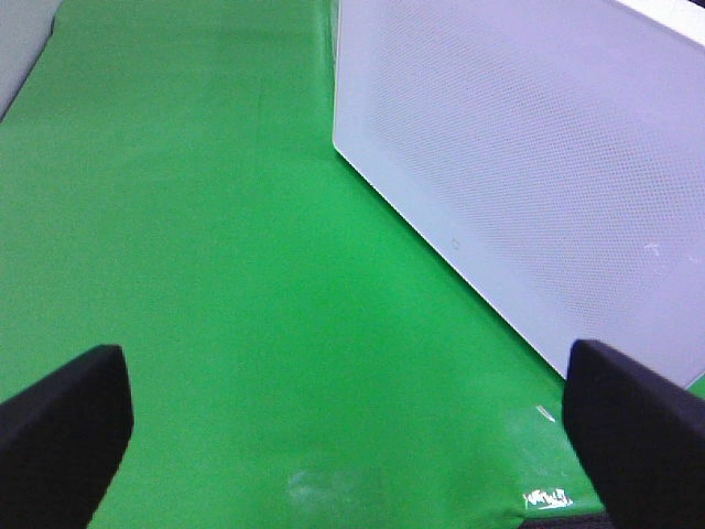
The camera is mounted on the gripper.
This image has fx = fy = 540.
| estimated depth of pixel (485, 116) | 35.4 centimetres |
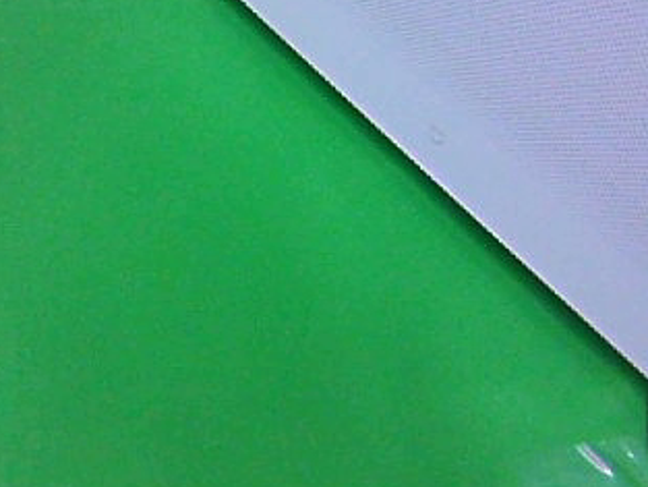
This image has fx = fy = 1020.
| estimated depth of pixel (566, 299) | 42.2 centimetres |
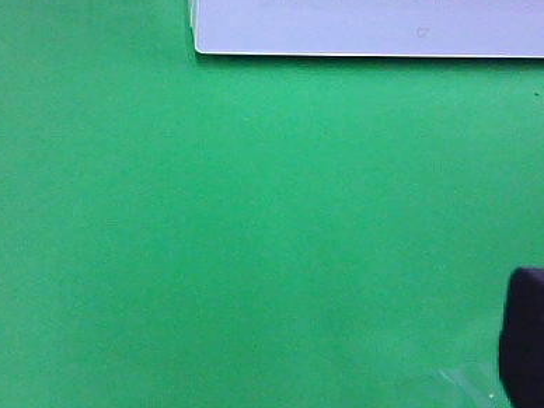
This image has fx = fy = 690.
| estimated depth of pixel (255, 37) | 50.0 centimetres |
